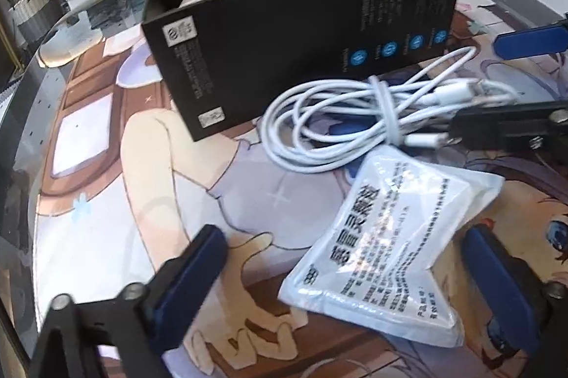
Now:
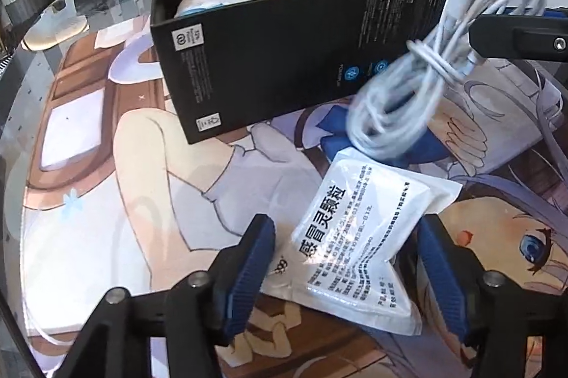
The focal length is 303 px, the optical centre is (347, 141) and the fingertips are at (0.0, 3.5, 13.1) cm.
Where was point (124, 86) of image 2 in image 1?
[131, 90]
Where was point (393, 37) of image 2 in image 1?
[399, 16]
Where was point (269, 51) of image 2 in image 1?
[266, 39]
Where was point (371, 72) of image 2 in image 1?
[379, 55]
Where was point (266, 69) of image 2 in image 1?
[265, 58]
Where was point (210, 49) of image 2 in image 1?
[205, 42]
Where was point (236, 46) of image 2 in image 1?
[233, 37]
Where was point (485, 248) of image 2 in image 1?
[509, 237]
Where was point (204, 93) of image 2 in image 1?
[203, 88]
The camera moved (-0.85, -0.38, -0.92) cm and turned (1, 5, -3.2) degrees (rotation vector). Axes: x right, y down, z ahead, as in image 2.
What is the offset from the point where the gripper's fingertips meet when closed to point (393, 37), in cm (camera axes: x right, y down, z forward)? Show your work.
Same point in image 1: (399, 16)
Lens distortion: too large to triangulate
Depth by eye ~ 17.1 cm
Right of the camera ~ 2.8 cm
Down from the camera ~ -6.2 cm
Offset = (right, down, depth) - fingertips = (2.8, -6.2, 17.1) - (0.0, 3.5, 13.1) = (2.8, -9.7, 4.0) cm
Between the fingers? no
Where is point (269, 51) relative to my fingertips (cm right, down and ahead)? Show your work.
Same point in image 1: (266, 39)
Lens distortion: small
With the camera's turn undone = (266, 39) rotated by (-1, -5, 3.2) degrees = (243, 37)
Disparity in x = 243 - 269 = -26 px
Pixels from centre = 243 - 347 = -104 px
Depth = (focal length * move right - pixels from centre * move ahead) / disparity = (303 * (-0.85) - (-104) * (-0.92)) / (-26) = (-257.55 - 95.68) / (-26) = -353.23 / (-26) = 13.6 cm
Right of the camera ~ -3.7 cm
Down from the camera ~ -4.3 cm
Offset = (right, down, depth) - fingertips = (-3.7, -4.3, 13.6) - (0.0, 3.5, 13.1) = (-3.7, -7.8, 0.5) cm
Between the fingers? no
